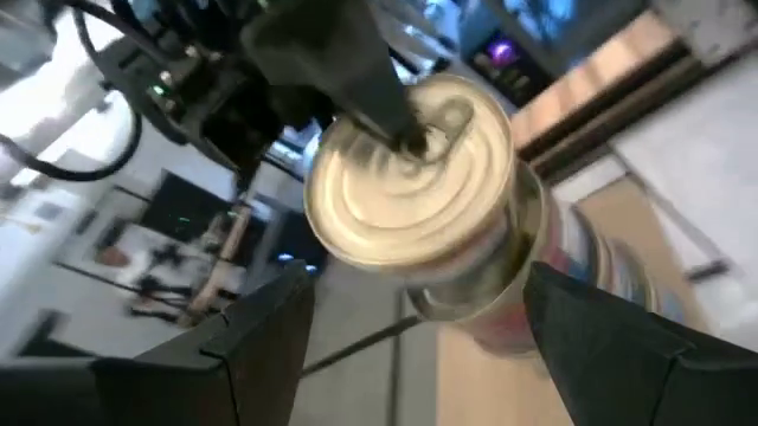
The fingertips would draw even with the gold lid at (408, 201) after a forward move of 4 cm.
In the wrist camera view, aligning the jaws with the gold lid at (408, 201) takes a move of 0 cm to the left and 1 cm up.
